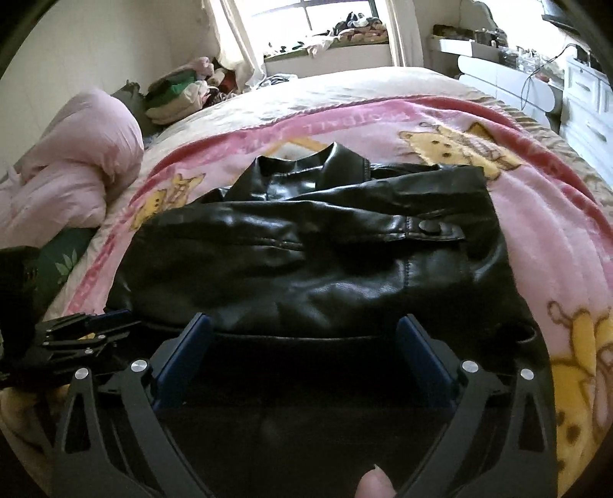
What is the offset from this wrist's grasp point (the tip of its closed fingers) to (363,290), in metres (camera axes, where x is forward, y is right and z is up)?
(0.016, 0.036, 0.012)

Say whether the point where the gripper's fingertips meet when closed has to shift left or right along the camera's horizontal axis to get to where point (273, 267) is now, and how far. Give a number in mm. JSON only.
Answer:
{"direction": "left", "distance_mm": 27}

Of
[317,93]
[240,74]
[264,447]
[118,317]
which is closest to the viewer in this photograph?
[264,447]

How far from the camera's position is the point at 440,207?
0.578 ft

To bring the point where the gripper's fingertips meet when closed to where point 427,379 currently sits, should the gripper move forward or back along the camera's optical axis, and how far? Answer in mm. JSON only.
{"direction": "back", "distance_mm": 54}

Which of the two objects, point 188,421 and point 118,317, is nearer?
point 188,421

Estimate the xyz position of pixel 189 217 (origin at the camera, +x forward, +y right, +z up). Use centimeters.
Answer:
(25.2, -13.5, 4.1)

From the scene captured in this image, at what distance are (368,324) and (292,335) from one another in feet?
0.155

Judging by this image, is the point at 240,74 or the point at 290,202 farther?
the point at 240,74

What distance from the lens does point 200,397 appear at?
0.146 m

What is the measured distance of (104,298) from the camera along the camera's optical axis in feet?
0.906

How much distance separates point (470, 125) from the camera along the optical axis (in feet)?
1.062

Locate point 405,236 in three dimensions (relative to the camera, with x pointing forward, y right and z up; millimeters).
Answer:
(153, 70, 11)

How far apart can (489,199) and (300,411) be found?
0.789 feet

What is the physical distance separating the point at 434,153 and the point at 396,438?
0.354 m

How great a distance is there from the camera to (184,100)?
1.398m

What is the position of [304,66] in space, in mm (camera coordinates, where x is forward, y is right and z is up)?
(1984, 2, 2025)

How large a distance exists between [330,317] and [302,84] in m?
1.275

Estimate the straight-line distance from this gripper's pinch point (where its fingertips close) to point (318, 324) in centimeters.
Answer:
1.6

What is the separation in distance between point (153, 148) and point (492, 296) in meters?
1.487

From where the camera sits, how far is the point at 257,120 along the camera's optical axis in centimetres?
68.1

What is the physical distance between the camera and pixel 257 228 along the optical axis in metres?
0.225

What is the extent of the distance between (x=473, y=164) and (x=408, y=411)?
32.0 centimetres

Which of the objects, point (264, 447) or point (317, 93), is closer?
point (264, 447)

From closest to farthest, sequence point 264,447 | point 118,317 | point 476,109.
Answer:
point 264,447 < point 118,317 < point 476,109

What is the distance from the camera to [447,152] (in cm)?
28.6

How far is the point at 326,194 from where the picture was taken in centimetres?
22.2
